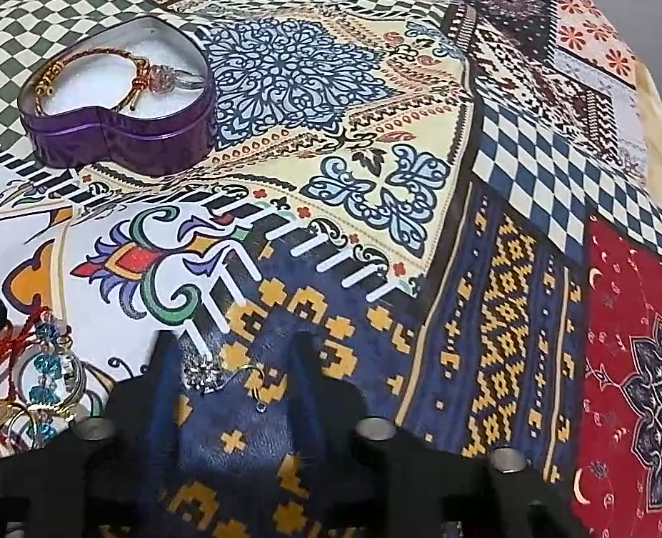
The spot at pixel x=78, y=254 — depth in centimeters? No need to be exact. Tell me briefly.
Answer: Depth: 13 centimetres.
what is distance of the patterned bedspread at x=528, y=194 to the camera
In centimeters, please. No need to be exact. Tell me briefly.
Answer: Maybe 21 centimetres.
How far is the patterned bedspread at x=528, y=194 to the purple heart-shaped tin at x=128, y=133 in centimeters? No need to be exact. Tell me briefly.
Answer: Just about 19 centimetres.
camera to the purple heart-shaped tin at x=128, y=133 distance pls
In centimeters, please. No need to be exact. Answer in a sentence.
Answer: I'd say 17 centimetres.
depth from camera for the spot at pixel x=198, y=386
In centimeters, please. No need to be exact. Tell me briefly.
Answer: 12 centimetres, roughly.
what is distance of the spot at pixel x=32, y=399 to the camera
In centimeters, please. No need to be exact. Answer in a sentence.
Answer: It's 10 centimetres away.
Which is at less depth: the spot at pixel x=88, y=499 or the spot at pixel x=233, y=254? Answer in a sentence.
Answer: Pretty sure it's the spot at pixel x=88, y=499.
camera to the spot at pixel x=513, y=255 distance pls
In centimeters, please. No need to be exact. Answer in a sentence.
Answer: That's 19 centimetres.
